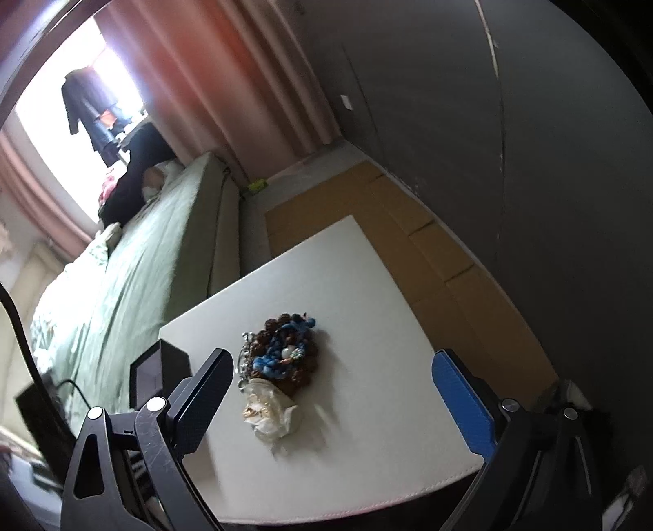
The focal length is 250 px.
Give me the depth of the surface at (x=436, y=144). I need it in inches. 23.6 in
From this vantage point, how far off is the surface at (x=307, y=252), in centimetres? 36.8 cm
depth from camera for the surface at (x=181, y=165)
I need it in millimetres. 1363 mm
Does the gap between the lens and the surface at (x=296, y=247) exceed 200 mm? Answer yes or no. yes
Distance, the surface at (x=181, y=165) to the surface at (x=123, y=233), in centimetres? 64.3 cm
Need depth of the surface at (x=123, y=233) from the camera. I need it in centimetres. 131.2 cm
